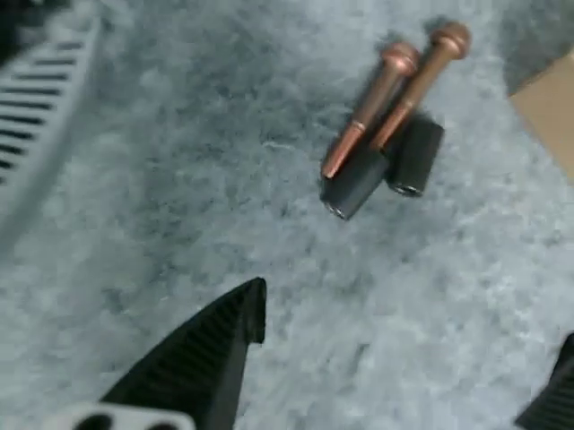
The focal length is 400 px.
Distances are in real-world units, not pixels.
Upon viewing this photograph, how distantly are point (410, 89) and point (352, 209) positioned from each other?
66 mm

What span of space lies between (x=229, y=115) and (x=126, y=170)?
5.6 centimetres

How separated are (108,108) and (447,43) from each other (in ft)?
0.543

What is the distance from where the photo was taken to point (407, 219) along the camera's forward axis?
19.6cm

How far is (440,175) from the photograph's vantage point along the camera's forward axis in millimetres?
199

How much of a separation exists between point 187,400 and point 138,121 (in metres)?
0.154

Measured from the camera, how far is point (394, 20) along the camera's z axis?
20.5 cm

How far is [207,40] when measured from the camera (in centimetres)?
20.2

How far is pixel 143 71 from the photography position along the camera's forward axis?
0.655ft

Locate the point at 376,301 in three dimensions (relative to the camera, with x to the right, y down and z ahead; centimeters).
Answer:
(3.7, 4.1, 19.3)

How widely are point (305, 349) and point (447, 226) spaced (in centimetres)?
9.1

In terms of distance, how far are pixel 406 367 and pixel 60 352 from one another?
16.1cm

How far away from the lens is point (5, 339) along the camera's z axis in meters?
0.187

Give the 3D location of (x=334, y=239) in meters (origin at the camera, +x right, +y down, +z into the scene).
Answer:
(0.018, 0.012, 0.195)

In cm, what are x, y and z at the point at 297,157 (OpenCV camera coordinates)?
(0.0, -2.9, 19.8)

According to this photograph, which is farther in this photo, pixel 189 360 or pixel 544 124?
pixel 544 124

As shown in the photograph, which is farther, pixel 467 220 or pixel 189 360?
pixel 467 220

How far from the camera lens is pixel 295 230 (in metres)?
0.196

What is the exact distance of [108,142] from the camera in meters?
0.196

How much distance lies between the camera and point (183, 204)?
0.195m
